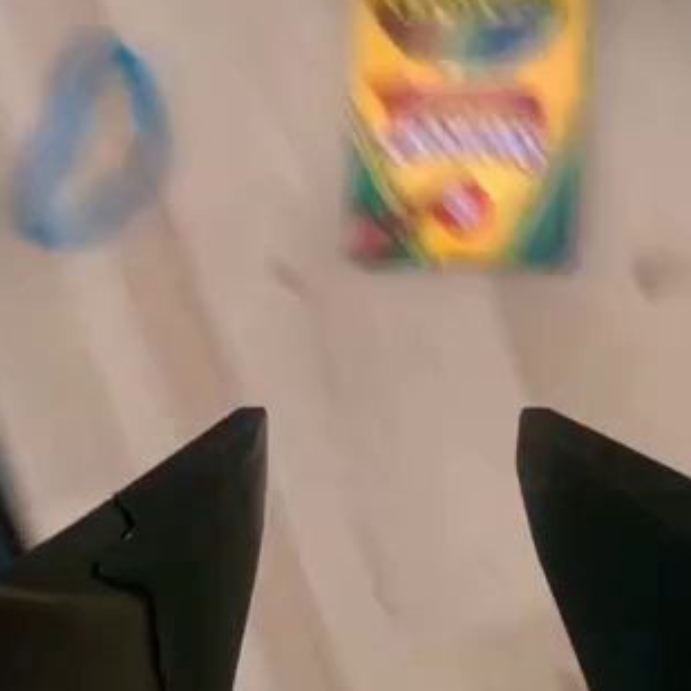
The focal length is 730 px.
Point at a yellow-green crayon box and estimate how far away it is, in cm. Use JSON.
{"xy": [472, 7], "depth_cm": 23.1}
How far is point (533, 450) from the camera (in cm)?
10.2
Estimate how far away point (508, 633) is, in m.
0.258
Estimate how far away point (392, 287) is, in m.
0.251
